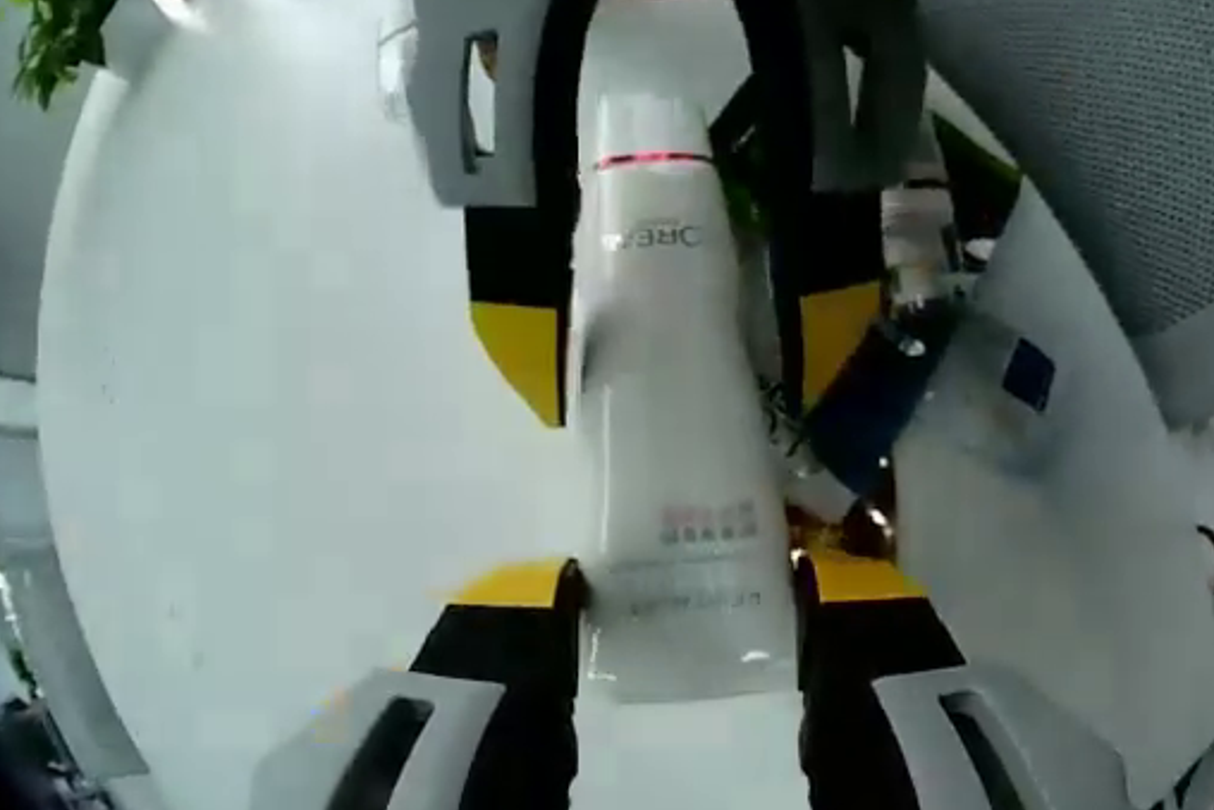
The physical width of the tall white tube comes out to 5 cm.
